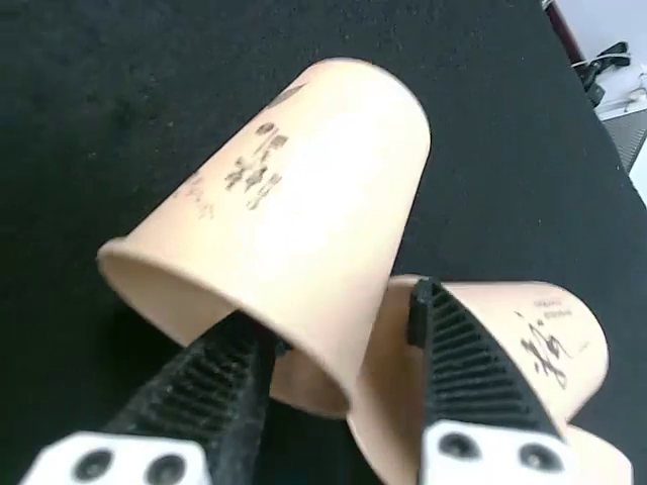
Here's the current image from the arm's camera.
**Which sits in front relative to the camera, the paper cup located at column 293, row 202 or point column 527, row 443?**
point column 527, row 443

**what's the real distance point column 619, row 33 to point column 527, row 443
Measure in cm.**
158

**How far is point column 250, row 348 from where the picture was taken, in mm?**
104

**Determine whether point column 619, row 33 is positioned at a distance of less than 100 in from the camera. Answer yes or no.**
Yes

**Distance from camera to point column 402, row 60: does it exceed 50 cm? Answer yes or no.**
No

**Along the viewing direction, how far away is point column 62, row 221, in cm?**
14

